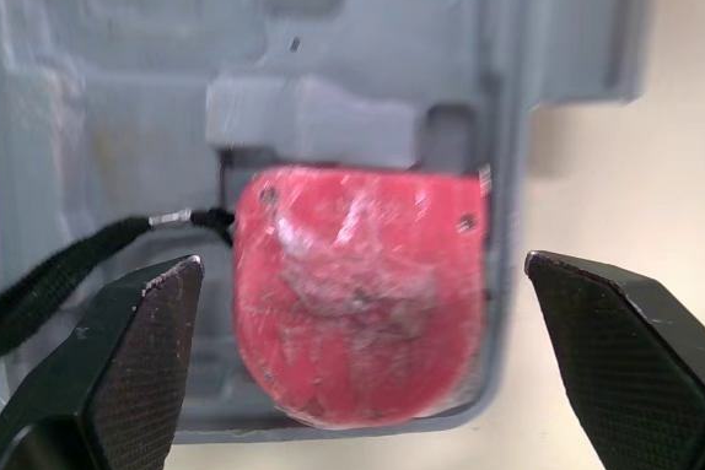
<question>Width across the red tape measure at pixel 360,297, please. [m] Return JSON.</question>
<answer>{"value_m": 0.057}</answer>
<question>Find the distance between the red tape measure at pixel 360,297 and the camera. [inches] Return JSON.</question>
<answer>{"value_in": 4.3}</answer>
